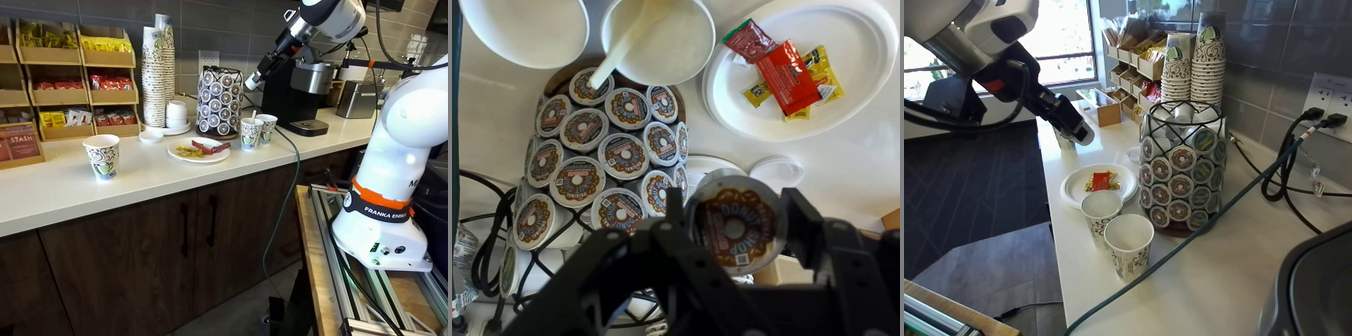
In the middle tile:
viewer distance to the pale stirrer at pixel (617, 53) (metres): 0.275
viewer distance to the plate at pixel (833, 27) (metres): 0.381
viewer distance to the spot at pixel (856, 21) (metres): 0.370
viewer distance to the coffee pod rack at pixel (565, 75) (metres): 0.398
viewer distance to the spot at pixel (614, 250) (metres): 0.108
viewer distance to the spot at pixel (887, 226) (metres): 0.763
